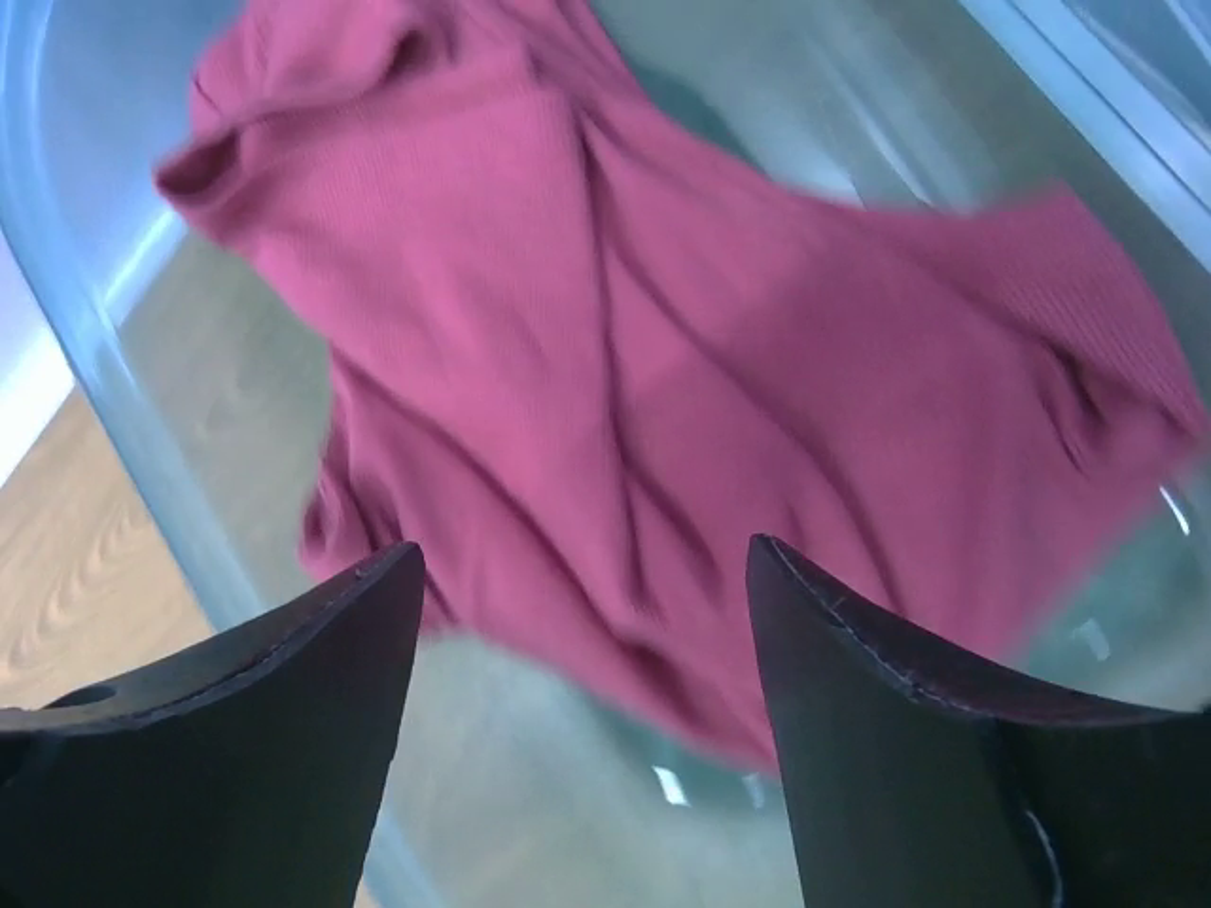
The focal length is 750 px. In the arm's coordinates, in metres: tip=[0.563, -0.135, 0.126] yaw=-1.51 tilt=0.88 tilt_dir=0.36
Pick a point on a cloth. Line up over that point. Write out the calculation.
Cloth: at (625, 354)
Where the gripper would land: (682, 512)
Gap right in the image: about -0.018 m
Gap up in the image: about 0.047 m
Image right, in the arm's axes = (cos(yaw), sin(yaw)) = (cos(-1.51), sin(-1.51)) = (0.061, -0.998)
Image up, in the arm's axes = (-sin(yaw), cos(yaw)) = (0.998, 0.061)
Move = gap right * image right + gap up * image up = -0.018 * (0.061, -0.998) + 0.047 * (0.998, 0.061) = (0.046, 0.021) m
Target = tip + move = (0.563, -0.135) + (0.046, 0.021) = (0.609, -0.114) m
Length of the move = sqrt(0.046^2 + 0.021^2) = 0.051 m
Lined up to begin with (within 0.02 m)? 0.051 >= 0.02, so no
